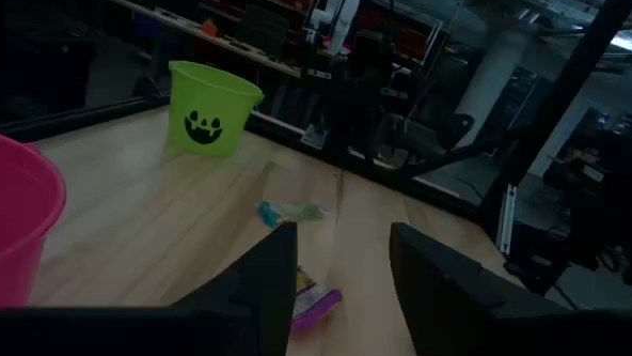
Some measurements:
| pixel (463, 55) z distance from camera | 422.3 centimetres |
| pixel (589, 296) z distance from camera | 75.1 centimetres |
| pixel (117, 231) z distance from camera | 33.8 centimetres |
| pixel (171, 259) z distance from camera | 33.2 centimetres |
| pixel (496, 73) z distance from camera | 422.7 centimetres |
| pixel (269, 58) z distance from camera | 314.3 centimetres |
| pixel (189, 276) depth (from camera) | 32.1 centimetres |
